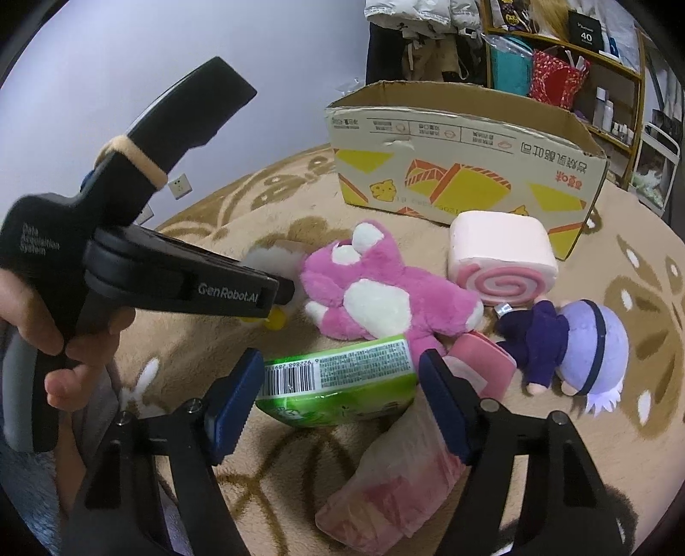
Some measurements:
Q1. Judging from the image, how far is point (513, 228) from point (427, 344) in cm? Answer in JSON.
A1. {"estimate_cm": 10.1}

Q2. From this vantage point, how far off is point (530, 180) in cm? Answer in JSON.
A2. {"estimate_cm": 15.0}

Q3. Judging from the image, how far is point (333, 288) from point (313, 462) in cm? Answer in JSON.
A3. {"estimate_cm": 10.7}

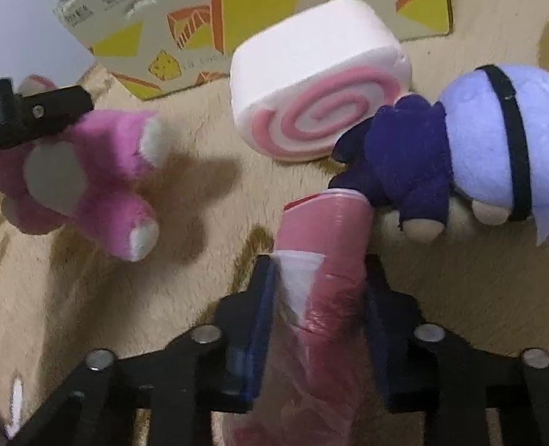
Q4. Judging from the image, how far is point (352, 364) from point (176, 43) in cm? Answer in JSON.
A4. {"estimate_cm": 20.7}

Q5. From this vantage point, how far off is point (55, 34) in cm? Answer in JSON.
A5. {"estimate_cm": 86.7}

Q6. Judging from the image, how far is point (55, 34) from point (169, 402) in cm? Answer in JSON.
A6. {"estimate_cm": 121.6}

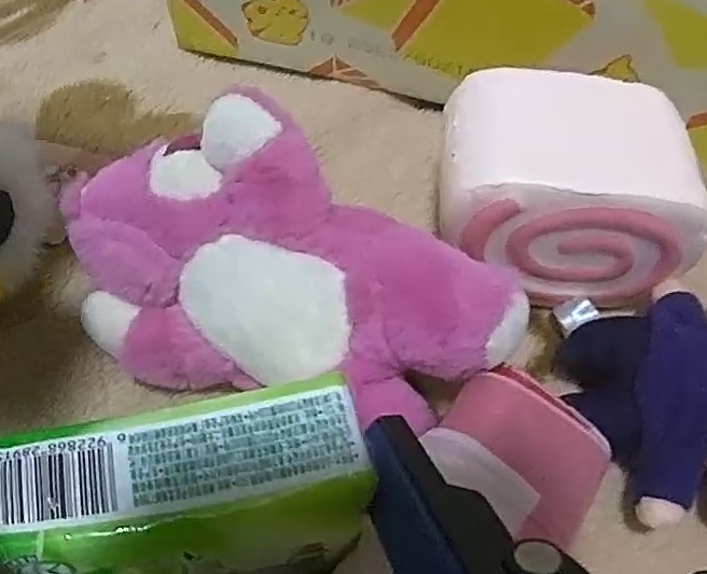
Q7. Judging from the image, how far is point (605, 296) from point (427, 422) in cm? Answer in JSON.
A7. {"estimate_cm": 7.3}

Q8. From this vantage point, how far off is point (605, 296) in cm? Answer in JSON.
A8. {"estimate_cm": 18.7}

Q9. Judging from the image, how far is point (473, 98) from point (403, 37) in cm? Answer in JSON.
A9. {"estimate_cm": 5.8}

